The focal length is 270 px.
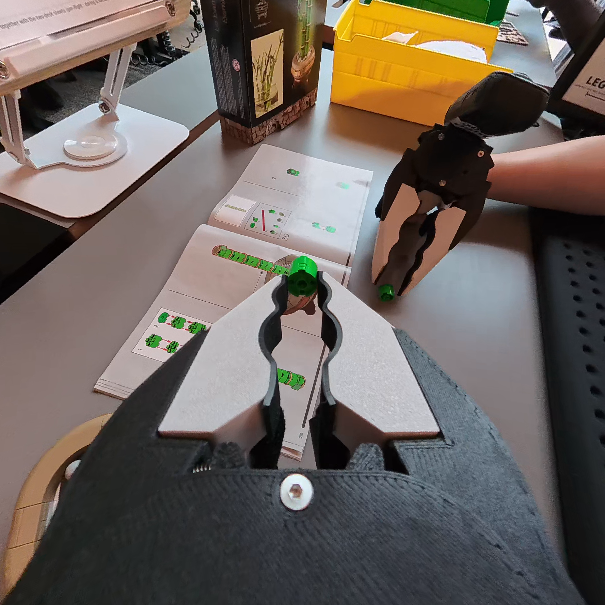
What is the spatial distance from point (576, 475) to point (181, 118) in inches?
24.72

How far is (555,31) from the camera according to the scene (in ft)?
3.264

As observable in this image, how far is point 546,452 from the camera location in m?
0.232

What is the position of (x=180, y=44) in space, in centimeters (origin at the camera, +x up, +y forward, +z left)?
(192.3, 203.8, 90.7)

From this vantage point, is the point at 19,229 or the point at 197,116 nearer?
the point at 19,229

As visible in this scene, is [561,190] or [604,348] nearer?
[604,348]

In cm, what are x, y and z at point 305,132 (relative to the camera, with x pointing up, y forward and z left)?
(28.0, 45.0, -0.6)

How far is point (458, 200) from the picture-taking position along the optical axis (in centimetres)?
26.9

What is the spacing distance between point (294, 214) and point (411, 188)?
142 millimetres

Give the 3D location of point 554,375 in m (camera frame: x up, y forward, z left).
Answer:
(-0.069, 0.259, -0.240)

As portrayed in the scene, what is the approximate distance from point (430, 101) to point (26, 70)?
1.728ft

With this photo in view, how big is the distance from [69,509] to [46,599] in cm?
1.5

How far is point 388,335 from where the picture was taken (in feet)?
0.302

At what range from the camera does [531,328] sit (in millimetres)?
295

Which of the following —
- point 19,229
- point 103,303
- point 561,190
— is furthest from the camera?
point 561,190

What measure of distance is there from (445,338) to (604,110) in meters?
0.615

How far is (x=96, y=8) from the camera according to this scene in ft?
0.799

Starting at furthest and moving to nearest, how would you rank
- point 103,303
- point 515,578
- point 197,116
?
point 197,116
point 103,303
point 515,578

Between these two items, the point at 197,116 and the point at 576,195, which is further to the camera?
the point at 197,116

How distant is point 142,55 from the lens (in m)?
1.904

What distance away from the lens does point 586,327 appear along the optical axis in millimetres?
277

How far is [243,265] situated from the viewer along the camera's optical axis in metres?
0.289

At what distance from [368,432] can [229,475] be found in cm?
3.2
